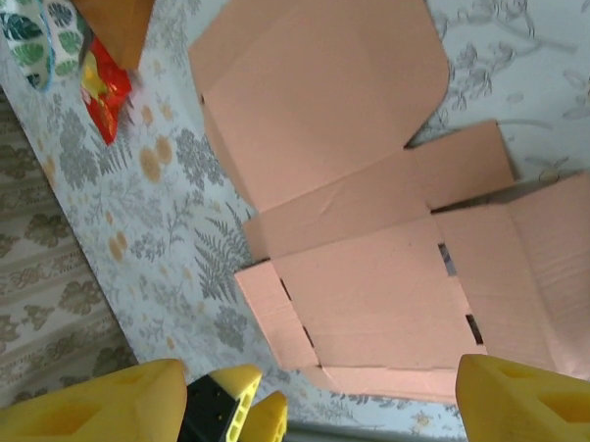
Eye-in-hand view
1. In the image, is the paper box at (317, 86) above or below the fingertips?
Above.
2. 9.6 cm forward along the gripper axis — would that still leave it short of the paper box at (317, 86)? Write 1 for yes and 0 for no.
1
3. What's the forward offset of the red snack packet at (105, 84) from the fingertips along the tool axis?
About 32.8 cm.
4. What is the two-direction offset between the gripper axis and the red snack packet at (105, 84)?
Left by 20.5 cm, then up by 4.3 cm.
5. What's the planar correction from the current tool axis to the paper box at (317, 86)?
Right by 0.1 cm, then up by 5.0 cm.
